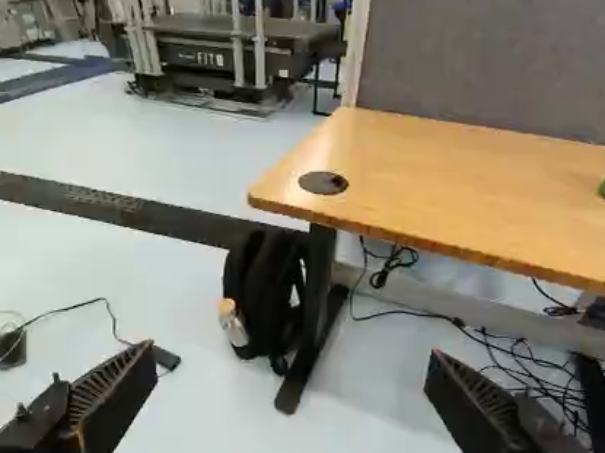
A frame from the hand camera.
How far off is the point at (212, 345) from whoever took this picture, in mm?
1184 millimetres
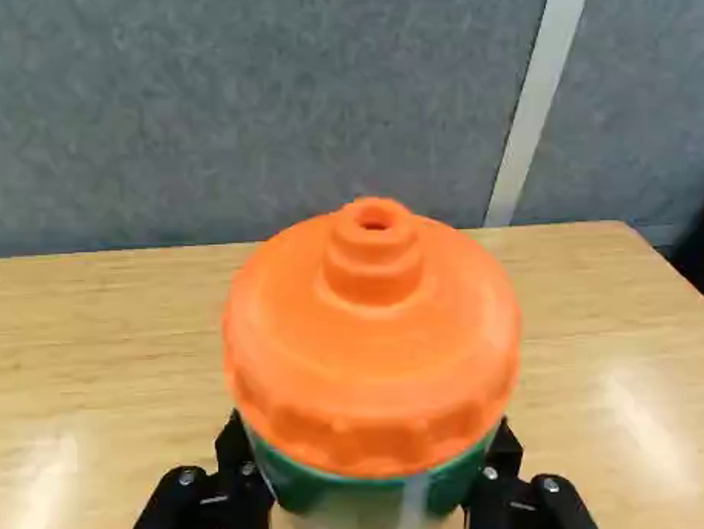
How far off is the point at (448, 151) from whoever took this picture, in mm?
471 millimetres
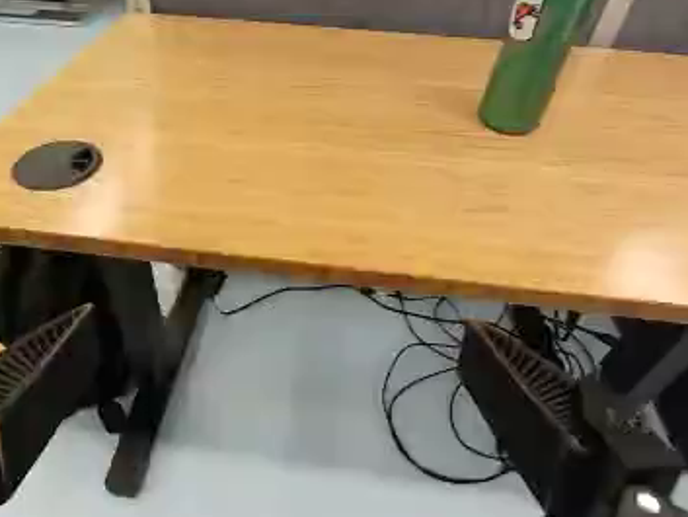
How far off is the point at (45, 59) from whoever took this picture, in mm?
2130 millimetres
